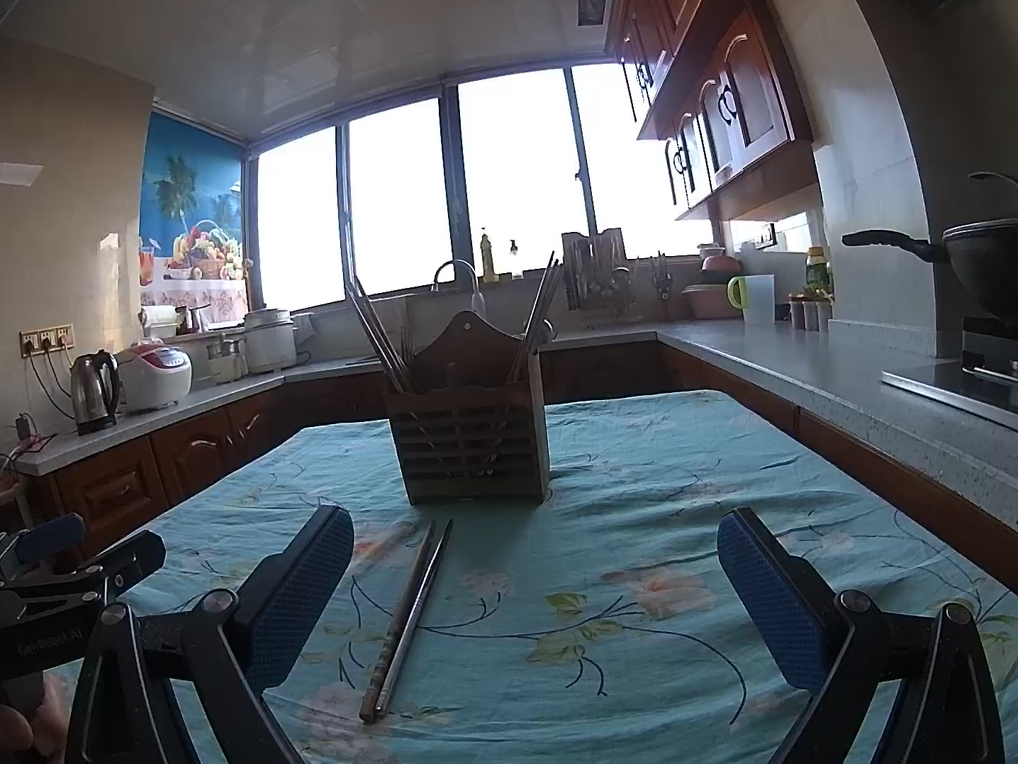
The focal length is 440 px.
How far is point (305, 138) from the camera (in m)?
2.069
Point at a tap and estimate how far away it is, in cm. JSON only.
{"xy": [478, 299], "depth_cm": 183.1}
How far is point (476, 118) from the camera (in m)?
2.015
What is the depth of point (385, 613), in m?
0.245
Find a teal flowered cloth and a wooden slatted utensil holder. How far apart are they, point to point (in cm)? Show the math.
Teal flowered cloth: at (588, 664), depth ≈ 19.0 cm
Wooden slatted utensil holder: at (471, 437), depth ≈ 40.1 cm
Gap across the image ≈ 12.7 cm
Depth gap = 40.1 - 19.0 = 21.1 cm
Straight-line distance = √(gap across the image² + depth gap²) = √(12.7² + 21.1²) = 24.6 cm
